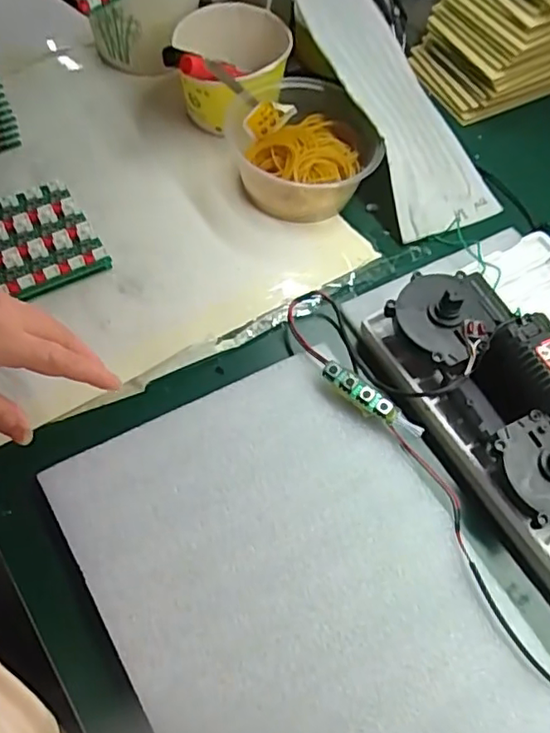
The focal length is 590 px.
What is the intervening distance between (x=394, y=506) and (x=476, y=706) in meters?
0.14

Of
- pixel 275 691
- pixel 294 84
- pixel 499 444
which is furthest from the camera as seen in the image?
pixel 294 84

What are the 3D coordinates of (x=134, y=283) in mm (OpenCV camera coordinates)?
(-121, -62, 533)

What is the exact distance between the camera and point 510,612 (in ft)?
1.27

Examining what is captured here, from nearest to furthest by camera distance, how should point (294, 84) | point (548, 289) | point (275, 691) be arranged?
point (275, 691) → point (548, 289) → point (294, 84)

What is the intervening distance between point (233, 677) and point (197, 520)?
10.7 cm

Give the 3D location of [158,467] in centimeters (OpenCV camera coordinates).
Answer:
(-8.5, 8.0, 42.7)

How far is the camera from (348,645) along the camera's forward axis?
370 mm

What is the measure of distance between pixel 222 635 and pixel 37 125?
52.7 cm

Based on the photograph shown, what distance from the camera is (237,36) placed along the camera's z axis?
646mm

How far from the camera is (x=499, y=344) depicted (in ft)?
1.48

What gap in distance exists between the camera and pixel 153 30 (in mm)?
643

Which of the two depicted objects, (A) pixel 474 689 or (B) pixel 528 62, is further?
(B) pixel 528 62

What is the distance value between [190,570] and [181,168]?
1.333 feet

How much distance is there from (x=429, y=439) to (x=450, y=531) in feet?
0.23

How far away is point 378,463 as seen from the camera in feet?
1.46

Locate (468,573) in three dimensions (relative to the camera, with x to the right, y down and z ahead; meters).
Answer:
(0.137, 0.151, 0.399)

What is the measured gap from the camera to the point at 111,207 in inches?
23.39

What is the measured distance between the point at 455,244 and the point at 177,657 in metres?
0.44

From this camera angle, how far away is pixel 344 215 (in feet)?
1.98

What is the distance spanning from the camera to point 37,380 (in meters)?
0.45

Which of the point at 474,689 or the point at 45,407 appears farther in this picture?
the point at 45,407

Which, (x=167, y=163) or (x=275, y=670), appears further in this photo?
(x=167, y=163)
